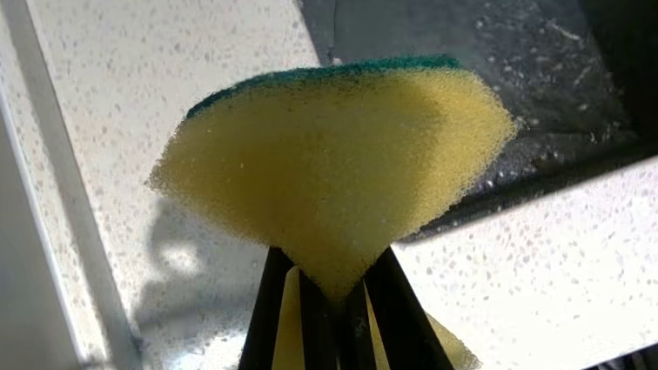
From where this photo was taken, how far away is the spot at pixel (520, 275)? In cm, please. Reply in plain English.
From the lens, the spot at pixel (520, 275) is about 31.3 centimeters away.

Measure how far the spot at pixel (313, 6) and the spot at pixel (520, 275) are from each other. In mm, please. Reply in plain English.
A straight line from the spot at pixel (313, 6) to the spot at pixel (520, 275) would be 348 millimeters long.

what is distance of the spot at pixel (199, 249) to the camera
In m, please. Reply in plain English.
The z-distance from the camera to the spot at pixel (199, 249) is 0.307 meters.

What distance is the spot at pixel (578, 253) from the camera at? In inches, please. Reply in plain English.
The estimated depth of the spot at pixel (578, 253) from the camera is 12.5 inches.

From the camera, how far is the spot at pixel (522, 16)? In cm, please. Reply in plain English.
From the viewpoint of this photo, the spot at pixel (522, 16) is 57.2 centimeters away.

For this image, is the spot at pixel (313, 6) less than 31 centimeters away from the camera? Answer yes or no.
no

